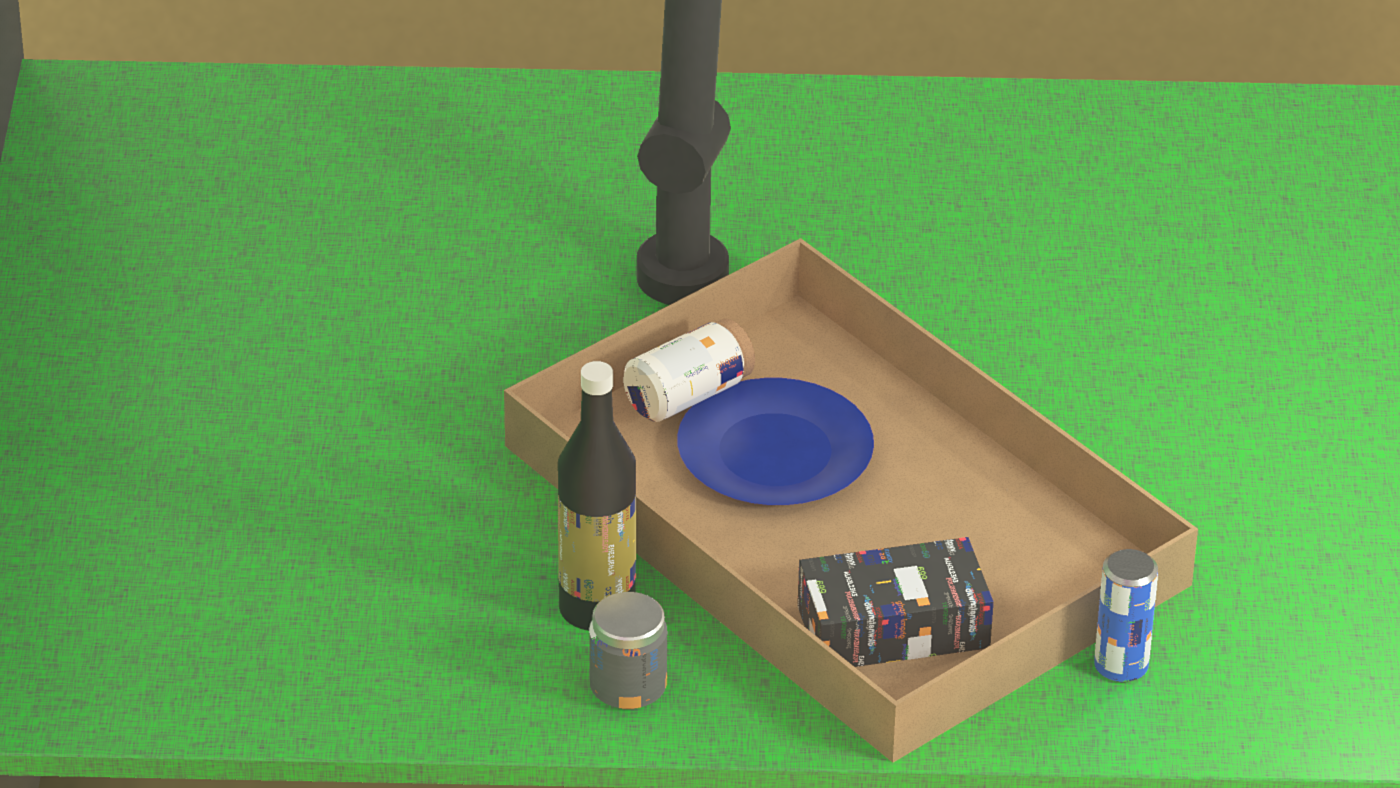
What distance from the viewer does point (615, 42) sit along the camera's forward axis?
679.8cm

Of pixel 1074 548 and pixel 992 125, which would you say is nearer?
pixel 1074 548

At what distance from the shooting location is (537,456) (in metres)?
4.819

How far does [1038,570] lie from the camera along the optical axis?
15.499 ft

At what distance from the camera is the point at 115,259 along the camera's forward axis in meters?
5.095

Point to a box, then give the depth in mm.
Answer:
(897,602), 4591 mm

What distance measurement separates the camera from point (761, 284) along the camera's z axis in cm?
500.5

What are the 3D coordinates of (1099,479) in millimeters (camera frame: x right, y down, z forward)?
(402, 86, 4756)

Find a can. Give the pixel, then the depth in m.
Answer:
[1126, 615], 4.543 m

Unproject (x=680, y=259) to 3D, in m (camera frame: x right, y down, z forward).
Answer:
(-0.021, -0.143, 5.025)

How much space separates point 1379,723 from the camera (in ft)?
14.978

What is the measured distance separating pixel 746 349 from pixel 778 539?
233mm

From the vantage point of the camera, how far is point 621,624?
452.0cm

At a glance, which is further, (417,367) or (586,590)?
(417,367)

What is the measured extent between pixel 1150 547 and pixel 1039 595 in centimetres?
13.0

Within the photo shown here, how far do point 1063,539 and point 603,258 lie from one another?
654mm

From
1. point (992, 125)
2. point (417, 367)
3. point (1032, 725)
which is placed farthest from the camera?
point (992, 125)

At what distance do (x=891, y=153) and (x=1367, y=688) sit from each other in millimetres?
964

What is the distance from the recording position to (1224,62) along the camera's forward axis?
6780 millimetres
